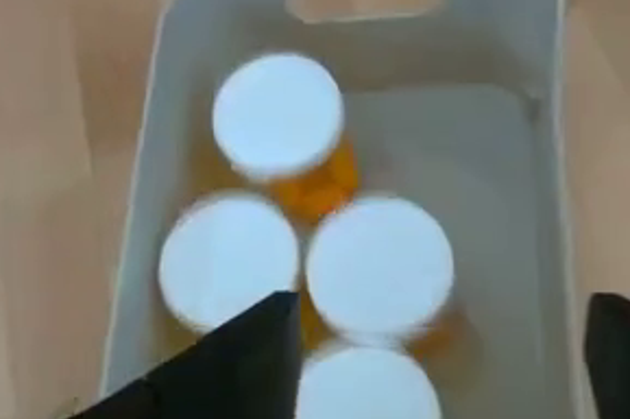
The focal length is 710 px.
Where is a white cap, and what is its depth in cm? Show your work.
Pixel: (229, 254)
Opposite edges: (160, 287), (289, 223)
Size in pixels = sqrt((289 - 160)^2 + (287 - 223)^2) = 144 px
Physical size: about 4.2 cm
Distance = focal length * physical size / size in pixels = 710 * 4.2 / 144 = 20.7 cm
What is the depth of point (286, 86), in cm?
22.9
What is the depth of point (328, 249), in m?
0.206
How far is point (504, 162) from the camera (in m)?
0.271
